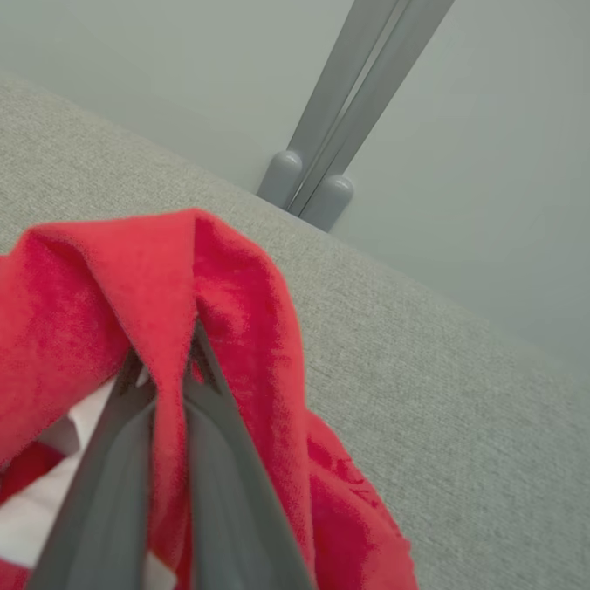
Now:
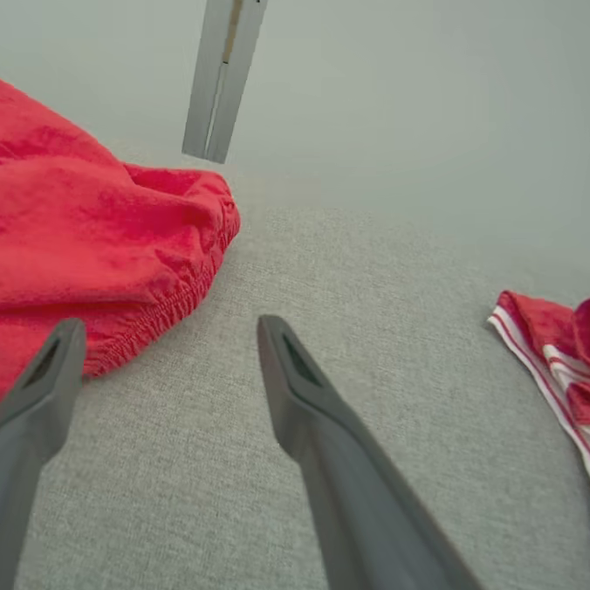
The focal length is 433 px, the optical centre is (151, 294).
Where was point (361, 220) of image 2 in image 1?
[573, 471]
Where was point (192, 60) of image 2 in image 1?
[336, 29]
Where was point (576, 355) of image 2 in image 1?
out of view
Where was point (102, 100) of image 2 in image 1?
[195, 60]
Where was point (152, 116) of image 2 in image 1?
[259, 94]
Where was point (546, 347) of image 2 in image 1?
out of view
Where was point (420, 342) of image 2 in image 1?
out of view
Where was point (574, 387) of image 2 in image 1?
out of view
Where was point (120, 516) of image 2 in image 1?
out of view
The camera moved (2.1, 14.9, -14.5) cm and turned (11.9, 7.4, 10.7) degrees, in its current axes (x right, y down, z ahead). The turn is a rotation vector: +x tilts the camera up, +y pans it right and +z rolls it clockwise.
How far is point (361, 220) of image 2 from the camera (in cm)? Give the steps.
In image 1: (573, 471)
Lens distortion: too large to triangulate
Depth ≈ 34.7 cm
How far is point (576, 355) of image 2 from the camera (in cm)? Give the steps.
In image 1: out of view, so can't triangulate
Depth ≈ 22.8 cm
